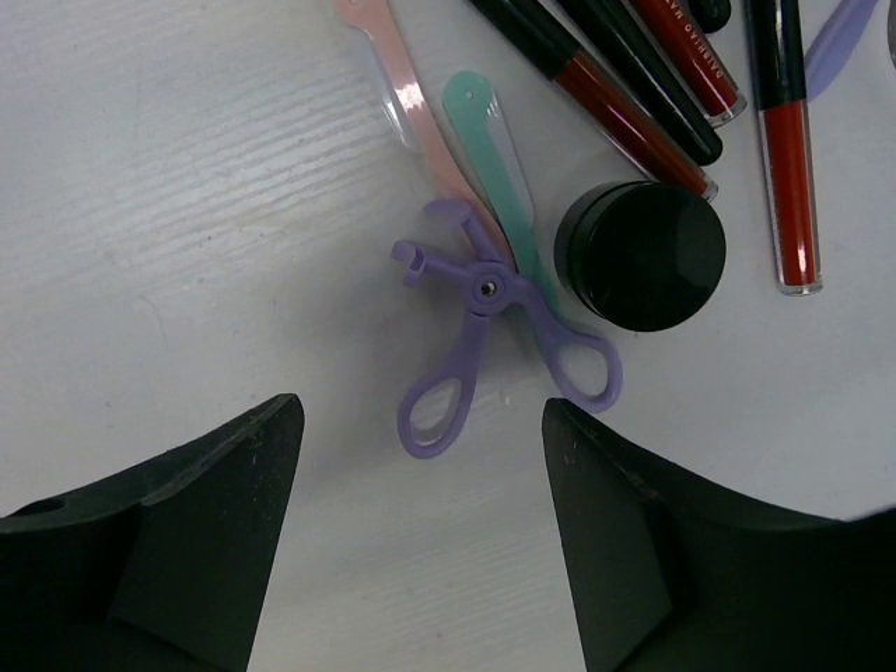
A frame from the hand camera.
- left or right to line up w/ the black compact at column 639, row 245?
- right
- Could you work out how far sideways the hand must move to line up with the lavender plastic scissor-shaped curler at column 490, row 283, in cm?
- 2.1 cm to the right
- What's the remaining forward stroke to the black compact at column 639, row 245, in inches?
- ~1.6 in
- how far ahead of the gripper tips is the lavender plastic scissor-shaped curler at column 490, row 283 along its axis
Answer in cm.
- ~4.8 cm
